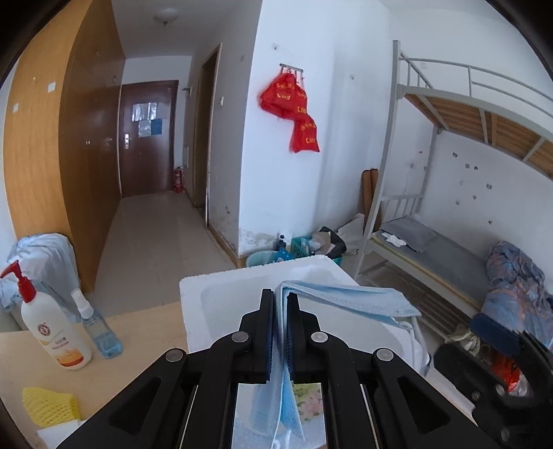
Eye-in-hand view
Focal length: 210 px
**Question:** Let me know the depth of the white foam box at (221, 294). Measure in cm. Digits only.
**Answer:** 19

**Question:** Which one is less deep in the scene, the wooden table at (145, 331) or the point at (129, 198)?
**Answer:** wooden table at (145, 331)

**Question:** The white foam box at (221, 294) is how far from the wooden table at (145, 331) in cm? Digits only.
**Answer:** 23

**Question:** Range to the point at (148, 141) in cm? Digits only.
**Answer:** 277

**Question:** Pick the farther one: the point at (380, 187) or the point at (189, 165).
**Answer:** point at (189, 165)

**Question:** Does the point at (189, 161) appear deeper in the image than the point at (231, 371)? Answer yes or no.
**Answer:** Yes.

**Question:** The point at (112, 155) — depth in cm? Digits only.
**Answer:** 219

**Question:** How far is the point at (189, 165) to the point at (231, 371) in cm? Digits only.
**Answer:** 318

